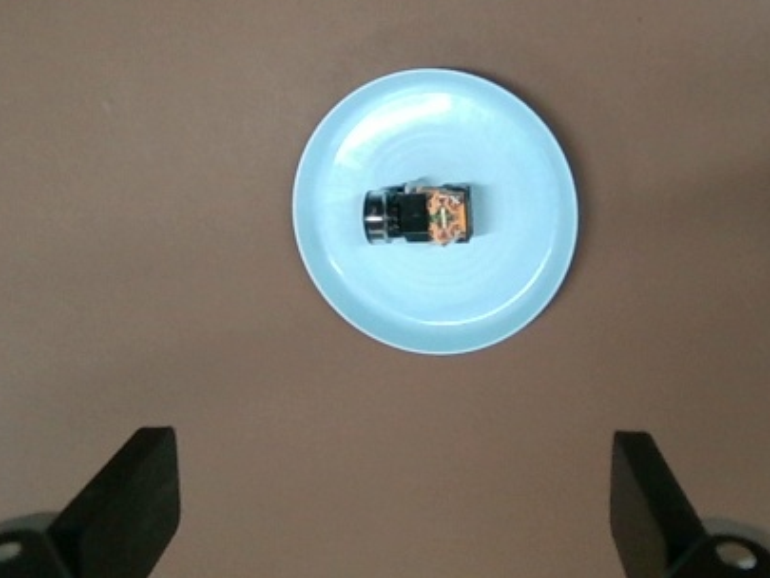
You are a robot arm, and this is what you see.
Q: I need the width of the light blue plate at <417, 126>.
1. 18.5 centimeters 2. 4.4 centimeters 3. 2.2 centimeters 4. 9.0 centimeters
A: 1
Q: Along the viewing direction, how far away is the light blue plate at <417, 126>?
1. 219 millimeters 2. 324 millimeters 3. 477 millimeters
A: 3
